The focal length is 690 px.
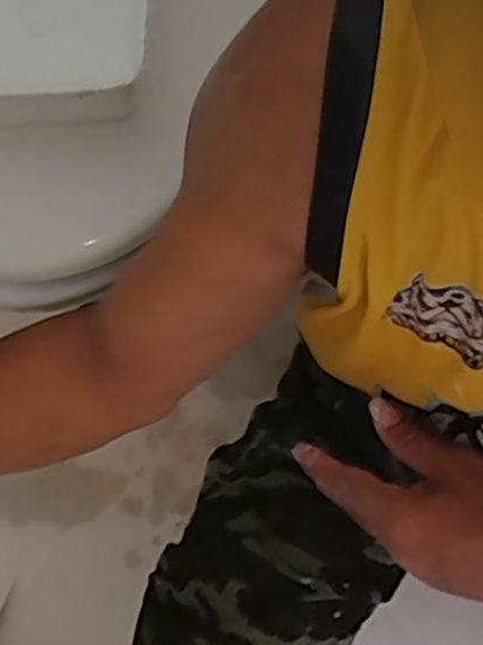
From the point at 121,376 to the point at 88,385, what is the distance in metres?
0.024

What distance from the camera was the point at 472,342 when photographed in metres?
0.300

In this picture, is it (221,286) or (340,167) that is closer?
(340,167)

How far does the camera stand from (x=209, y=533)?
0.623 m

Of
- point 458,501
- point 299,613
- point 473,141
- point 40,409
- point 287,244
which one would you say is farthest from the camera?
point 299,613

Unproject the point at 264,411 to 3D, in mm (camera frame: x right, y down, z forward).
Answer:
(22, 84, 691)

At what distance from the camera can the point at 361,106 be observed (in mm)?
232

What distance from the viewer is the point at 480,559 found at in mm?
394

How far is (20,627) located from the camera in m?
0.800

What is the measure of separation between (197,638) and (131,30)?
1.623 feet

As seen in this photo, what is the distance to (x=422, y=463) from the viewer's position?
424mm

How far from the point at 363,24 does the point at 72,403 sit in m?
0.306

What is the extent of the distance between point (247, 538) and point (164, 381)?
0.727 feet

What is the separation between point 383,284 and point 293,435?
344mm

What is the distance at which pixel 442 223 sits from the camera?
9.86 inches

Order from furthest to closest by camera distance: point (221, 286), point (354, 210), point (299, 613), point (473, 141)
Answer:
point (299, 613) > point (221, 286) > point (354, 210) > point (473, 141)

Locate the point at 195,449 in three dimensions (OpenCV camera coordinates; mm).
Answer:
(-58, 153, 877)

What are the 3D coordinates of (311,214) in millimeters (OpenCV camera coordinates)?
(28, -43, 270)

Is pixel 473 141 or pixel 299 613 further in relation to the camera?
pixel 299 613

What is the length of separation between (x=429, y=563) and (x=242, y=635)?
0.245 m

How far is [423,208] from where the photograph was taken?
24.9 cm

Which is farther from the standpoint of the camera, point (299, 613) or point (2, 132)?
point (299, 613)

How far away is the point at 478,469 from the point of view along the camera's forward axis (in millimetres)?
407
